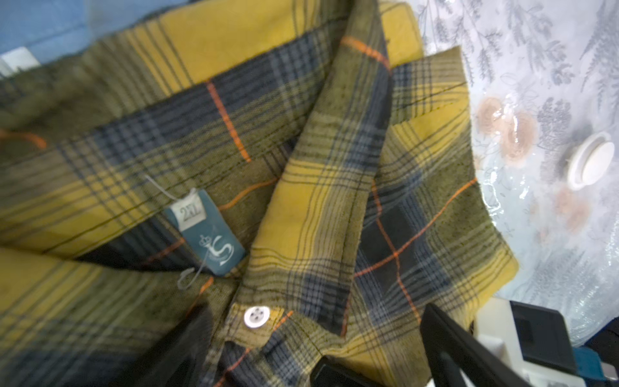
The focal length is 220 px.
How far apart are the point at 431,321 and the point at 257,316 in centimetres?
7.4

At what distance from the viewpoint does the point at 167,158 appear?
0.080 meters

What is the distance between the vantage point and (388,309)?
123 mm

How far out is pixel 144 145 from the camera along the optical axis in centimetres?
7.7

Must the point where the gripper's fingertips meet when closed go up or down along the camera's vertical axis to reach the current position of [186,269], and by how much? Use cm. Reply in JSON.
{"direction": "up", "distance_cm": 2.0}

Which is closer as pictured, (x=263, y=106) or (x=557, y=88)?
(x=263, y=106)

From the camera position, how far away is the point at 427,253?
0.125 m

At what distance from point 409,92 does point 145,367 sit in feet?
0.470

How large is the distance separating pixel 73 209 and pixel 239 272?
0.201 ft

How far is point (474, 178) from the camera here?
0.431 feet

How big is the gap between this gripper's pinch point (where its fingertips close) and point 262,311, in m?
0.023

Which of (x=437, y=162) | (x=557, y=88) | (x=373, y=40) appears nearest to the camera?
(x=373, y=40)

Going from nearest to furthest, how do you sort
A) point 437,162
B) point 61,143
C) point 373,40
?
point 61,143 < point 373,40 < point 437,162

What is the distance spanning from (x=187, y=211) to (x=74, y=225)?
3.5 centimetres

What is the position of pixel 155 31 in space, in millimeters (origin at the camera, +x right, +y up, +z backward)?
(-52, 50, -72)

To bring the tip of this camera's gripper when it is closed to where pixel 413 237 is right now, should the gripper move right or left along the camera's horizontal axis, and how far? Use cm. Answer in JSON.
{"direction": "right", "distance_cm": 5.7}

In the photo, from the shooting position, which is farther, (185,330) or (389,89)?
(389,89)

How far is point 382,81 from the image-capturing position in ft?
0.311

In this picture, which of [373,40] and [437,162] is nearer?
[373,40]

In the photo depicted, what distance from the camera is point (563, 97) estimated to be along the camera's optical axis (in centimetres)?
20.5

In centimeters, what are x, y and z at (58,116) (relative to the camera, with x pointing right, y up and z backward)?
(-7.8, 2.2, -6.7)

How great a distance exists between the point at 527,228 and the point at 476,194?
6.57 inches

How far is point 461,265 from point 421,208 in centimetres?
4.1

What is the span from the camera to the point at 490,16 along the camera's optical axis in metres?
0.163

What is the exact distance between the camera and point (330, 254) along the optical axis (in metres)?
0.098

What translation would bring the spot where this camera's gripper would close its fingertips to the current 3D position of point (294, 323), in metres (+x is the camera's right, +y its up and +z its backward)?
(-0.009, -0.014, -0.017)

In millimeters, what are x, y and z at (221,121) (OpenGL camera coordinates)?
(-35, 26, -84)
